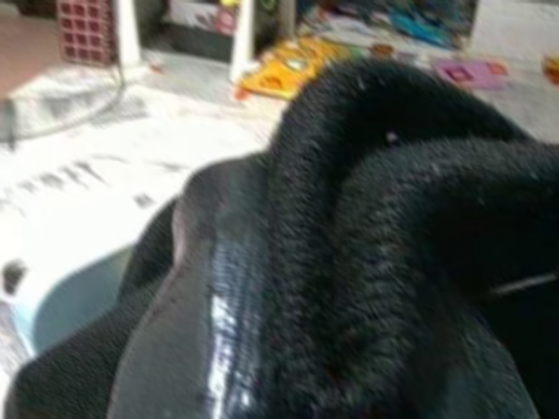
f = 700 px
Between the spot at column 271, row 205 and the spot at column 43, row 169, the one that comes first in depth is the spot at column 271, row 205.
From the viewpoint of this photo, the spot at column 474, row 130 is 9.3 cm away.
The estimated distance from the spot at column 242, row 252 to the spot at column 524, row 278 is 4.0 cm.
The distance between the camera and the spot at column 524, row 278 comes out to 8.7 cm.
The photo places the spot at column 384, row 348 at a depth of 5.8 cm.
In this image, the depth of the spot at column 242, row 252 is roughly 6.6 cm.
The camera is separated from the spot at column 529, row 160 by 8.0 cm.
